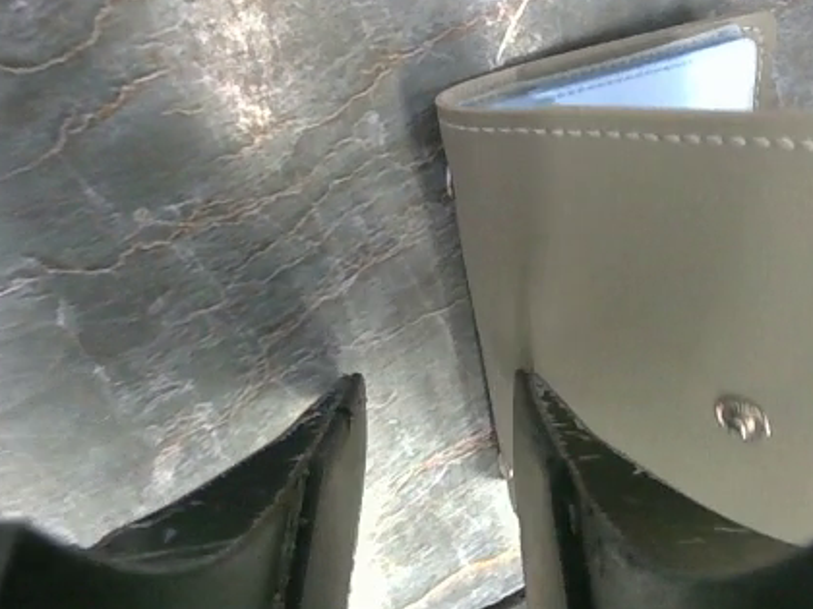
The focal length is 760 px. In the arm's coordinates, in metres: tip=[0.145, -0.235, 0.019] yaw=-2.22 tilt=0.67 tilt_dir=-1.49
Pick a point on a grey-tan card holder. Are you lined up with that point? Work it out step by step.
Grey-tan card holder: at (717, 265)
Where the gripper would land, going straight down: (403, 366)
Error right in the picture ≈ 0.026 m
Error up in the picture ≈ 0.037 m
Picture right, in the arm's axes = (cos(yaw), sin(yaw)) = (cos(-2.22), sin(-2.22)) = (-0.605, -0.797)
Picture up, in the arm's axes = (-sin(yaw), cos(yaw)) = (0.797, -0.605)
Move = error right · picture right + error up · picture up = 0.026 · (-0.605, -0.797) + 0.037 · (0.797, -0.605) = (0.014, -0.043) m
Target = tip + move = (0.145, -0.235) + (0.014, -0.043) = (0.159, -0.278) m
Length of the move = √(0.014² + (-0.043)²) = 0.045 m
Lined up (within 0.02 m)? 0.045 ≥ 0.02, so no
